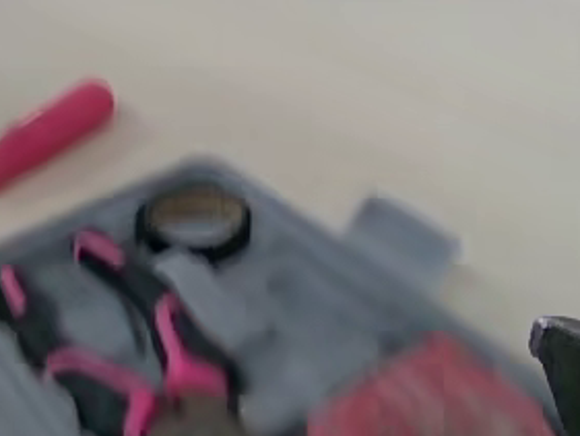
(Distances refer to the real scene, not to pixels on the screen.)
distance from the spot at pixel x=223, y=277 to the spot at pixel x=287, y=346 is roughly 0.041 m
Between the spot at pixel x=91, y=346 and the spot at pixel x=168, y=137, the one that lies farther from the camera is the spot at pixel x=168, y=137.
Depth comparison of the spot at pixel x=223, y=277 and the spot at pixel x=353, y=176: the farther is the spot at pixel x=353, y=176.
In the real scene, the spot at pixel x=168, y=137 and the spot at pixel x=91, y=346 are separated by 0.160 m, point to point.
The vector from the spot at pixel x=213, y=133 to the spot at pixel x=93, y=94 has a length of 0.060 m.
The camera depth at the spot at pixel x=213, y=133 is 0.390 m.
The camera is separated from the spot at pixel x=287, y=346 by 0.253 m.
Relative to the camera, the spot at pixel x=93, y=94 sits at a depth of 0.382 m.
